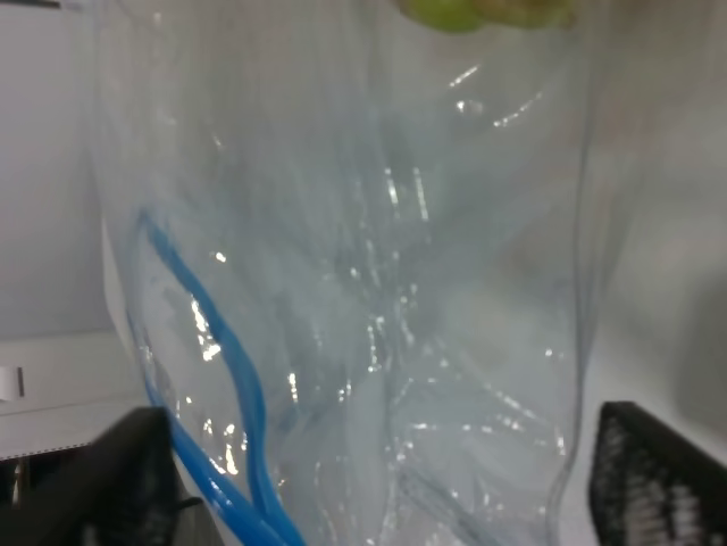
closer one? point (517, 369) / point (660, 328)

Point (660, 328) is the nearer one.

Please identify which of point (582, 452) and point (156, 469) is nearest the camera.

Looks like point (156, 469).

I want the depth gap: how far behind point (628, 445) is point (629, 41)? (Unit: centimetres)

About 2.8 cm.

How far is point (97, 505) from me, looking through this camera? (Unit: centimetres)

Around 9.7 cm.

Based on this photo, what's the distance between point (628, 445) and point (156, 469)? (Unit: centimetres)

My estimate is 8.0 cm.

